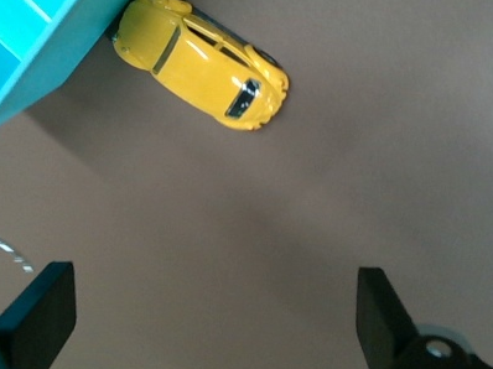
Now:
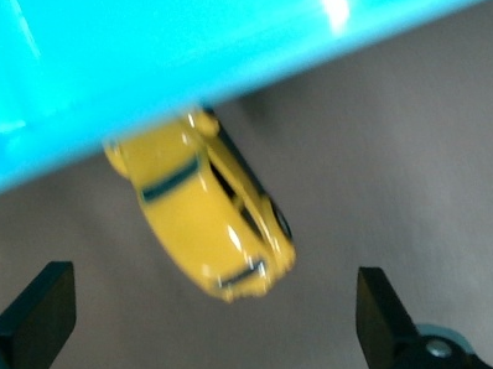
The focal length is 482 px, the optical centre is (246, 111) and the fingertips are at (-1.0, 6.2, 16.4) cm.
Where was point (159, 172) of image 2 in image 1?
[159, 51]
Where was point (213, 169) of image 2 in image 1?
[191, 30]
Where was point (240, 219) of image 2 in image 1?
[224, 56]
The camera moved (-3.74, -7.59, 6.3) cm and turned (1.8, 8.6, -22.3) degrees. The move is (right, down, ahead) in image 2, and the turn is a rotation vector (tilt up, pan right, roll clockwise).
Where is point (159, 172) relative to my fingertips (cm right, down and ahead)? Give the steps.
Match in image 1: (159, 51)
Lens distortion: small
Without the rotation = (159, 51) rotated by (-1.8, -8.6, 22.3) degrees = (112, 21)
Disparity in y = 21 - 172 = -151 px
Pixels from centre = 21 - 111 = -90 px
Depth = (focal length · move down - pixels from centre · move ahead) / disparity = (482 · (-7.59) - (-90) · 6.3) / (-151) = (-3658.38 - (-567)) / (-151) = -3091.38 / (-151) = 20.5 cm
Right of the camera = (x - centre x) · depth / focal length = (159 - 246) · 20.5 / 482 = -3.7 cm
Down from the camera = (y - centre y) · depth / focal length = (172 - 111) · 20.5 / 482 = 2.6 cm
From the fingertips = (right, down, depth) - fingertips = (-3.7, 2.6, 20.5) - (-1.0, 6.2, 16.4) = (-2.7, -3.6, 4.1) cm
Between the fingers? no
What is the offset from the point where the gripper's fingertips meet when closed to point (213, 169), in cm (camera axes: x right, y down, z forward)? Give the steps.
Match in image 1: (191, 30)
Lens distortion: small
Without the rotation = (191, 30) rotated by (-1.8, -8.6, 22.3) degrees = (151, 14)
Disparity in y = 14 - 169 = -155 px
Pixels from centre = 14 - 111 = -97 px
Depth = (focal length · move down - pixels from centre · move ahead) / disparity = (482 · (-7.59) - (-97) · 6.3) / (-155) = (-3658.38 - (-611.1)) / (-155) = -3047.28 / (-155) = 19.7 cm
Right of the camera = (x - centre x) · depth / focal length = (213 - 246) · 19.7 / 482 = -1.3 cm
Down from the camera = (y - centre y) · depth / focal length = (169 - 111) · 19.7 / 482 = 2.4 cm
From the fingertips = (right, down, depth) - fingertips = (-1.3, 2.4, 19.7) - (-1.0, 6.2, 16.4) = (-0.3, -3.8, 3.3) cm
Between the fingers? no
